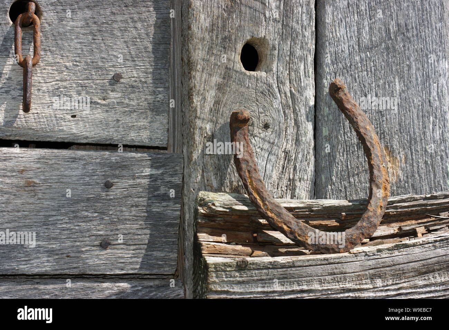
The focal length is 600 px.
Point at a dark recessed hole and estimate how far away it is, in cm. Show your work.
Location: (249, 57)
Endpoints: (247, 43), (251, 70)
Apparent span = √((251 - 247)² + (70 - 43)²) = 27 px
Actual span ≈ 2.3 cm
Distance = focal length × actual span / apparent span = 600 × 2.3 / 27 = 51.1 cm
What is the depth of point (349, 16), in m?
0.478
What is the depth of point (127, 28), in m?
0.463
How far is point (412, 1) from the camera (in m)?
0.487
